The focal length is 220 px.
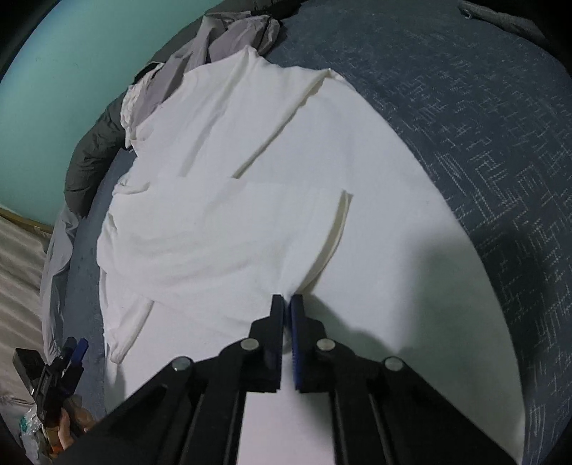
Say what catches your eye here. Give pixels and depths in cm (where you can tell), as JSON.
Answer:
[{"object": "white shirt", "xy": [222, 200], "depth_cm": 17.6}, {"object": "bed", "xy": [483, 107]}]

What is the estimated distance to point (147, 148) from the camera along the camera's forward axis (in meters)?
0.329

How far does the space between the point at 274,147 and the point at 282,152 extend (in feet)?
0.040

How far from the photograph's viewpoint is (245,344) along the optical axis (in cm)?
7.6

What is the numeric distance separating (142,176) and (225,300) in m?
0.311

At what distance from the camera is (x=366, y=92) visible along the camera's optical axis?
0.140m

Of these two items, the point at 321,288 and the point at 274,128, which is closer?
the point at 321,288

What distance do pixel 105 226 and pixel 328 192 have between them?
1.488 feet

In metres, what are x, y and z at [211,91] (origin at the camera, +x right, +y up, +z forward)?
(-0.108, 0.225, 0.253)

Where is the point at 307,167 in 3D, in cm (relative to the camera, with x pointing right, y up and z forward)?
(1.5, 5.3, 14.4)

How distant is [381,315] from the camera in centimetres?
9.5

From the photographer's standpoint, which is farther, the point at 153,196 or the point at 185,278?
the point at 153,196

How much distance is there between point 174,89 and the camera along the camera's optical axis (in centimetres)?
33.0

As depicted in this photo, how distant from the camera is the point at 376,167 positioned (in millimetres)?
117

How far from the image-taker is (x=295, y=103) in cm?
16.9

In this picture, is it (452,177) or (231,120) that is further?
(231,120)

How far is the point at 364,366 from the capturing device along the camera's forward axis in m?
0.065

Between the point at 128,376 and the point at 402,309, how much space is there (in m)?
0.323
